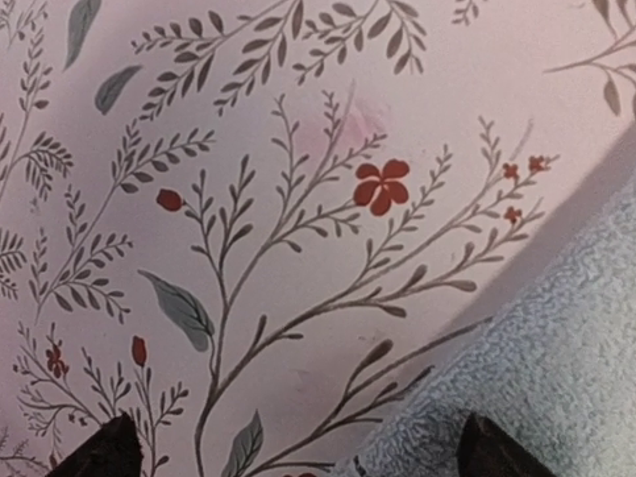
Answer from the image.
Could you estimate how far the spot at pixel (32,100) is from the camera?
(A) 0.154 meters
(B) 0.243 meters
(A)

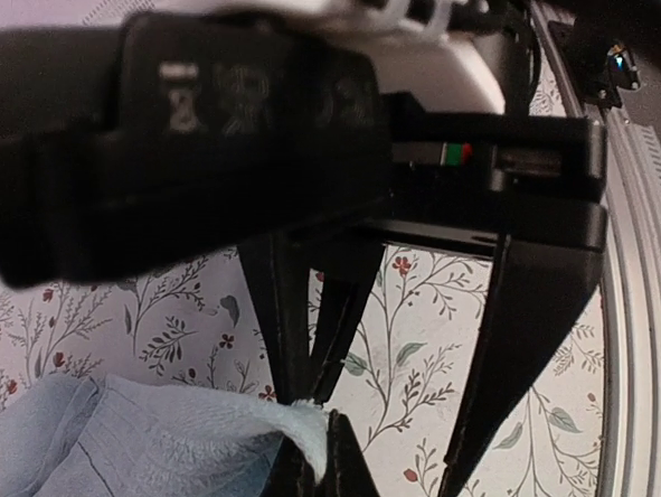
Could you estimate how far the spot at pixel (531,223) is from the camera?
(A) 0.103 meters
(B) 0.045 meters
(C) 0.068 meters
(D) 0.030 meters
(C)

